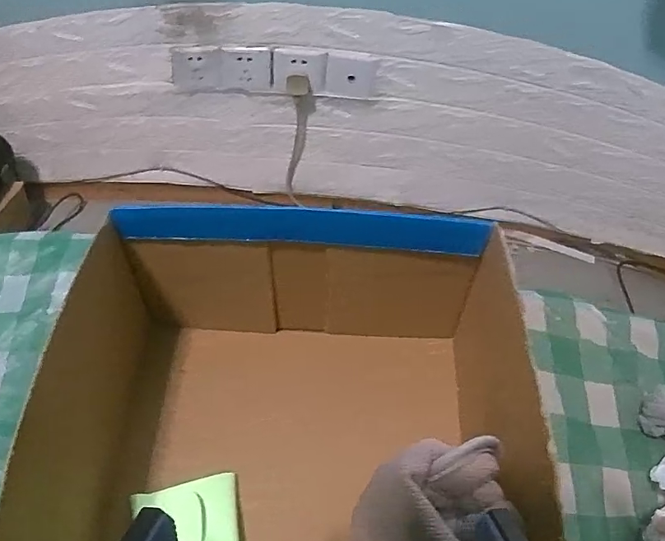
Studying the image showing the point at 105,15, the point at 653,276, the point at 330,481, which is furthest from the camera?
the point at 653,276

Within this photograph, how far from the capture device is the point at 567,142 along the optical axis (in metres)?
0.82

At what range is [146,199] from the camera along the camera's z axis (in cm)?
99.4

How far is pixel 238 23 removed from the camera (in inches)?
29.05

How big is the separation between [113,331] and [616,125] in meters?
0.86

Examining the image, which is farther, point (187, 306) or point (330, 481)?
point (187, 306)

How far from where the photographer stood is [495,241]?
0.27m

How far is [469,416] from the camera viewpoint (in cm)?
29.3

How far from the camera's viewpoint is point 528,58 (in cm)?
72.4

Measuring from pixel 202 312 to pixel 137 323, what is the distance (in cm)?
4.6

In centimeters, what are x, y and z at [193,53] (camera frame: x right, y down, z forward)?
(-22.5, -37.4, 77.7)

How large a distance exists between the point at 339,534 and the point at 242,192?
81.6cm

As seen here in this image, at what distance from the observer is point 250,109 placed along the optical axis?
2.814ft

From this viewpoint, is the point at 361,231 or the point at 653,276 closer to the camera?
the point at 361,231

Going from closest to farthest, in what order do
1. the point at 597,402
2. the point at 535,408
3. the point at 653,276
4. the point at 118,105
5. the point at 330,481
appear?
the point at 535,408, the point at 330,481, the point at 597,402, the point at 118,105, the point at 653,276

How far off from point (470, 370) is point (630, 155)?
29.35 inches

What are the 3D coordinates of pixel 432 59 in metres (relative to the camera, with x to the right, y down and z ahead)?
(0.158, -0.345, 0.755)

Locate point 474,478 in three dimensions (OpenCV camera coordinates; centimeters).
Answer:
(6.0, 8.3, 19.0)

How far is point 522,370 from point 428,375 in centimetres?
12.0

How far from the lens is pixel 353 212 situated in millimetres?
274

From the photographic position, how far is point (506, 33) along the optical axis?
70.1 cm

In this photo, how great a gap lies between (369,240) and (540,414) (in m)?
0.14
